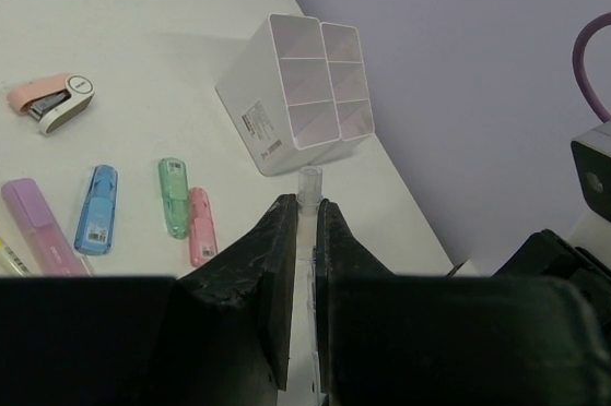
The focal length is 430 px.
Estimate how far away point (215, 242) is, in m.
0.428
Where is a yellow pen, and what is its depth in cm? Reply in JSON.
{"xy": [2, 251], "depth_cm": 30.5}
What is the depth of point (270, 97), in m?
0.499
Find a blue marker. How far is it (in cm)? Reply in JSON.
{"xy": [95, 229], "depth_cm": 35.0}
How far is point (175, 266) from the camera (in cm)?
39.6
